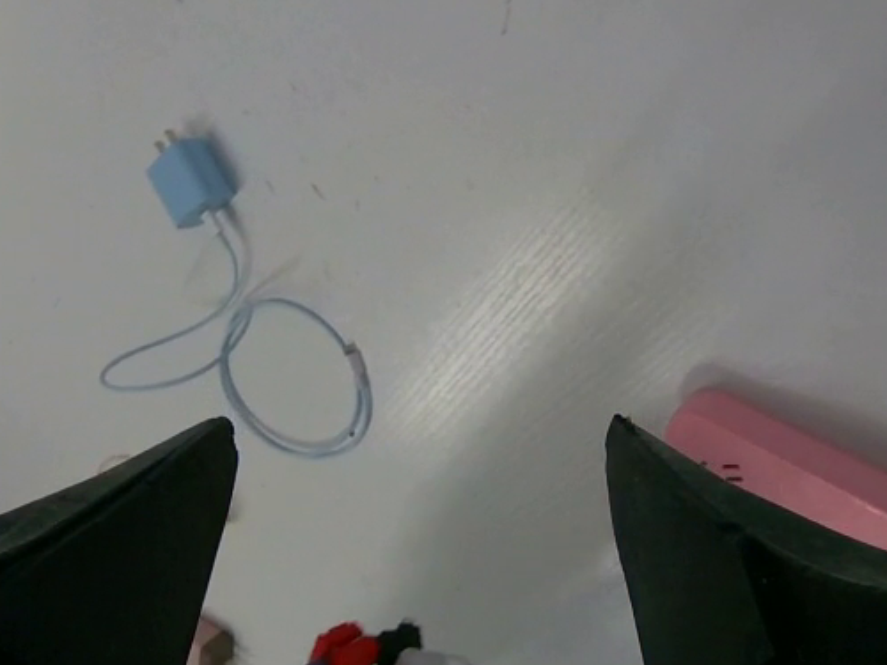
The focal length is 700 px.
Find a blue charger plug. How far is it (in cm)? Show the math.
Position in the image: (188, 178)
Endpoints: (156, 192), (218, 157)
Size in pixels = √((218 - 156)² + (192 - 157)²) = 71 px
True size ≈ 4.7 cm
Depth = focal length × true size / size in pixels = 700 × 4.7 / 71 = 46.3 cm
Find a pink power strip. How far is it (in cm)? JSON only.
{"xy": [753, 449], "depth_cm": 30.7}
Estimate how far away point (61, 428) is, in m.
0.622
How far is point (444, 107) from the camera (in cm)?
36.8
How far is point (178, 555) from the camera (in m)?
0.118
